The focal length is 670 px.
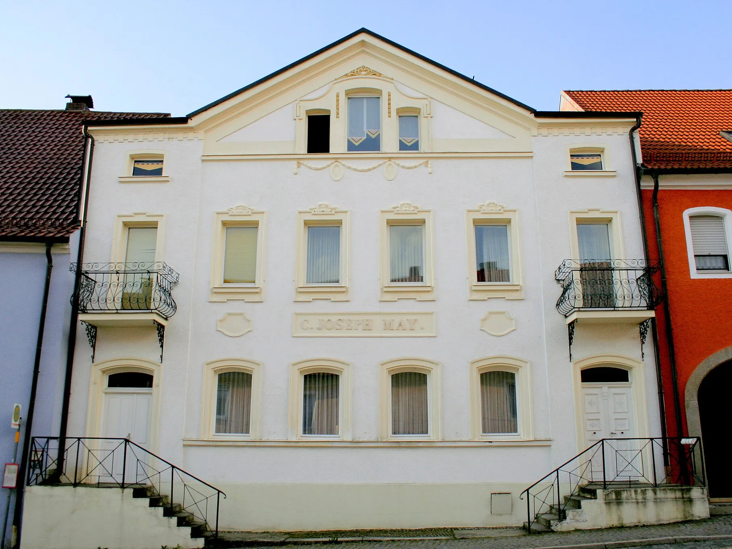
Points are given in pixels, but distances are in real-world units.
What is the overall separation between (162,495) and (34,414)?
10.5 ft

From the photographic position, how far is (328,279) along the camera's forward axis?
15048 millimetres

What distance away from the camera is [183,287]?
584 inches

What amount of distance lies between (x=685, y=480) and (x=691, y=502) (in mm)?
948

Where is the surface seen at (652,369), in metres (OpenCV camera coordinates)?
(6.08, 2.02, 14.15)

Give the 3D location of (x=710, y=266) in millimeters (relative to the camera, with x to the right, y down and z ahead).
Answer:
(7752, -190, 15040)

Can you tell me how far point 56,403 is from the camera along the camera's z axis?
14.1m

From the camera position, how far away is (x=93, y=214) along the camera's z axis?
1546cm

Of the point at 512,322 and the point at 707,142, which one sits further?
the point at 707,142

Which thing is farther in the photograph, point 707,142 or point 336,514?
point 707,142

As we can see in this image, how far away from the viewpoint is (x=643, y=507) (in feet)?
40.7

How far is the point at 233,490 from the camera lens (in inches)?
540

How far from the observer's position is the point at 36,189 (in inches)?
647

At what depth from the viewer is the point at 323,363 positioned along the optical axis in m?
14.3

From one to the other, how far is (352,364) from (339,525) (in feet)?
10.7

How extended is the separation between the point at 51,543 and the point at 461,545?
7690 mm

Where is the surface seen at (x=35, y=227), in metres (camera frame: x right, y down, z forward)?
(-7.38, -1.06, 14.94)

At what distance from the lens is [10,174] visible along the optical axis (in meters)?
17.0

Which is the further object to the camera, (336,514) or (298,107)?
(298,107)

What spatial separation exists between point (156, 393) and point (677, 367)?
11118 mm

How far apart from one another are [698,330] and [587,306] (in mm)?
2471
